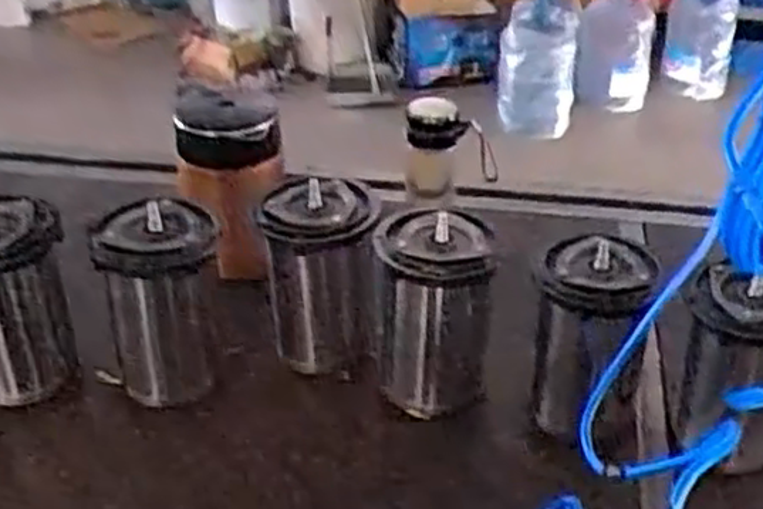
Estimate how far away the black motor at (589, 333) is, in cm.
108.6
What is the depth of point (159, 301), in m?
1.039
